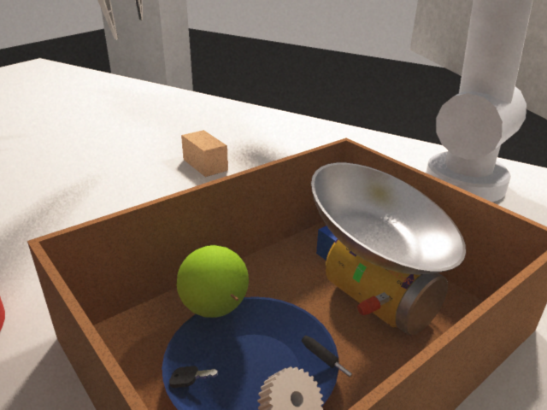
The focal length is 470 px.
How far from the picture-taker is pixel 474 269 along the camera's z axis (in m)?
0.527

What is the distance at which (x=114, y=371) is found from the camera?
0.302 m

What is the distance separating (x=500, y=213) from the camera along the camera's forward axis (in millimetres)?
481

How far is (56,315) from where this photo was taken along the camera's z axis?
42.1cm

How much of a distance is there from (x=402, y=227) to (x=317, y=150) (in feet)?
0.505

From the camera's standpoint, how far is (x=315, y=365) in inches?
17.21

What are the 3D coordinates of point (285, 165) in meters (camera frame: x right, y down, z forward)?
(0.015, -0.048, 0.574)

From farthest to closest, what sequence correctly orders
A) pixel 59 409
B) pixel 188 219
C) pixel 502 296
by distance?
1. pixel 188 219
2. pixel 59 409
3. pixel 502 296

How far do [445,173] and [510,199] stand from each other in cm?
11.5

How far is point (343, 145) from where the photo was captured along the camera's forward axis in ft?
2.059

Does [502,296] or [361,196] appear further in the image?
[361,196]

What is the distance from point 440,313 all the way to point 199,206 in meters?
0.290

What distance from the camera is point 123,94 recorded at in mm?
1142

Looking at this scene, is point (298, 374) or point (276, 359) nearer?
point (298, 374)

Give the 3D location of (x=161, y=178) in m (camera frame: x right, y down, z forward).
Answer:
(-0.183, -0.043, 0.778)

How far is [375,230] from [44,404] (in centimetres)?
34.7

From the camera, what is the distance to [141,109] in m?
1.054
